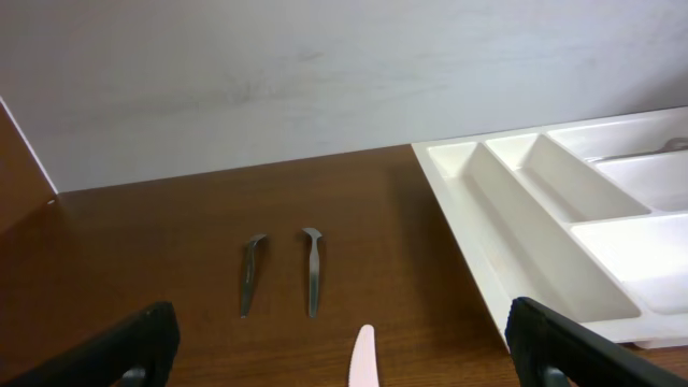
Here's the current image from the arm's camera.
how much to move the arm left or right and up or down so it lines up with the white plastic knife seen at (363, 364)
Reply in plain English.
The offset is 15 mm to the right and 162 mm down.

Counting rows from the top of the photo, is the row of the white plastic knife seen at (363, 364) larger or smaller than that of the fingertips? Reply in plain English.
The row number is larger for the white plastic knife seen at (363, 364).

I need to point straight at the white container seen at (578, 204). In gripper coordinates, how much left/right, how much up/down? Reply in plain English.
In the gripper's frame, pointing the fingers straight at the white container seen at (578, 204) calls for a shift of 258 mm to the right and 106 mm down.

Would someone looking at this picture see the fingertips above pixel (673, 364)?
Yes.

